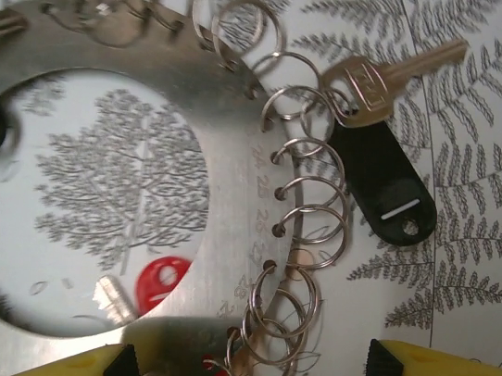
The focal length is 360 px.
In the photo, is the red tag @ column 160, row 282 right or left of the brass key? Left
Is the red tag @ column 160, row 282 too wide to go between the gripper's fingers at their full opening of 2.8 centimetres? No
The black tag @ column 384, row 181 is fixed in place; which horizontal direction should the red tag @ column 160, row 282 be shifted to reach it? Right
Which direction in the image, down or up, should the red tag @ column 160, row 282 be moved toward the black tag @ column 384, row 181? Up
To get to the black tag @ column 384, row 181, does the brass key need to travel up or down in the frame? Down
